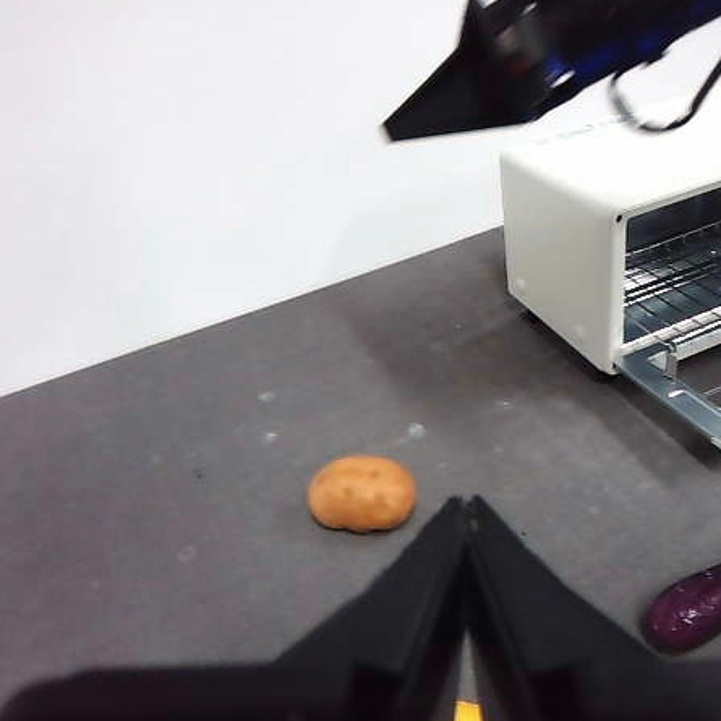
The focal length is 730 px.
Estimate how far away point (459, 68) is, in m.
0.449
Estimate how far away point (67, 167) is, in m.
0.778
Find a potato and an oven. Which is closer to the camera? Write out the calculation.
Potato: pixel (363, 494), depth ≈ 59.8 cm
Oven: pixel (671, 154), depth ≈ 69.4 cm
Compare the depths: 59.8 < 69.4
Closer: potato
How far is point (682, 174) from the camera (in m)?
0.658
